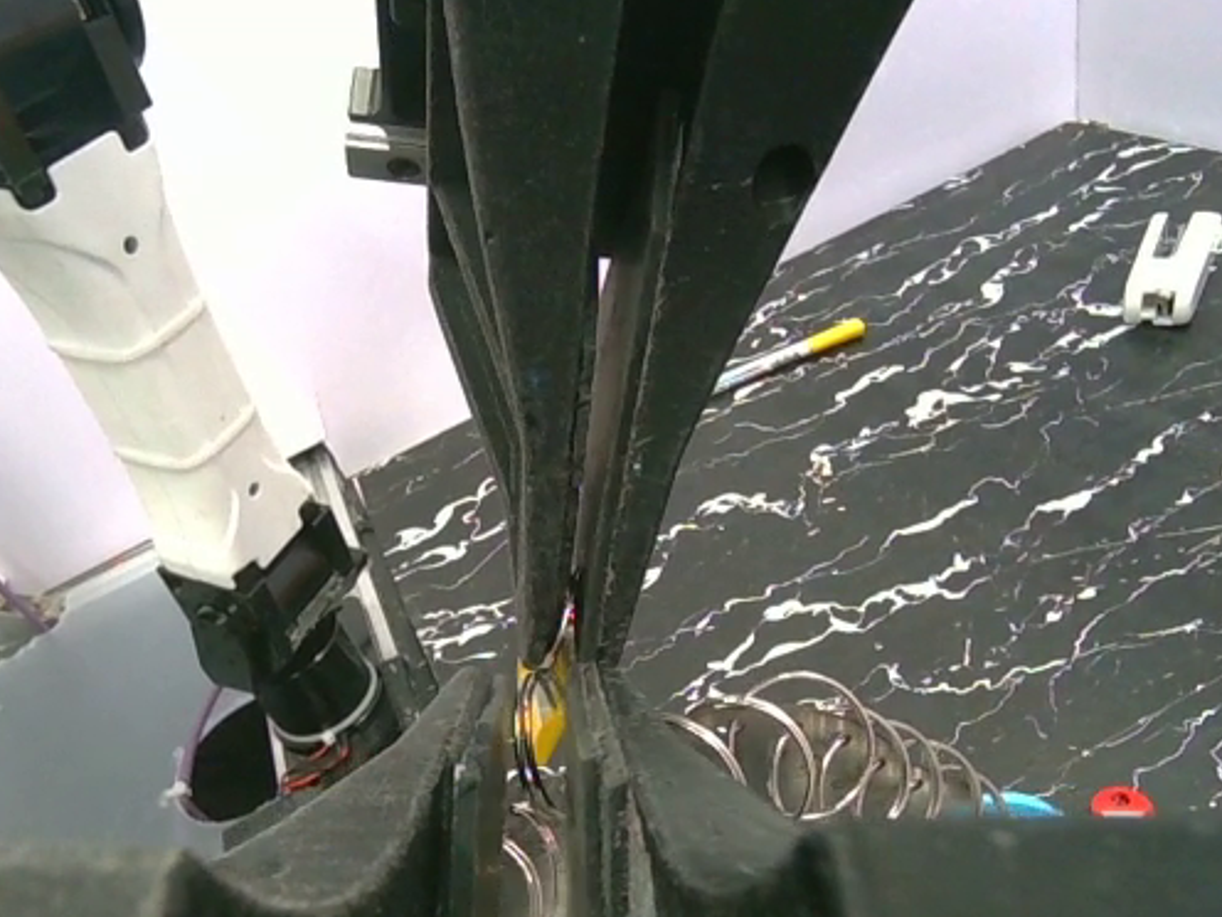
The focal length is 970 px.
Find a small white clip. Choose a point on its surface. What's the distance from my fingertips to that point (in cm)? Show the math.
Where the fingertips would meet: pixel (505, 668), depth ≈ 14.9 cm
Small white clip: pixel (1173, 264), depth ≈ 59.2 cm
Ahead = object depth − fingertip depth = 59.2 − 14.9 = 44.3 cm
Right of the fingertips ≈ 38.8 cm
Down from the fingertips ≈ -19.8 cm
Straight-line distance = √(ahead² + right² + down²) = √(44.3² + 38.8² + (-19.8)²) = 62.1 cm
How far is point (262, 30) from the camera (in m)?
0.650
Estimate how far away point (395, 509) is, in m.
0.724
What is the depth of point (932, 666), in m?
0.461
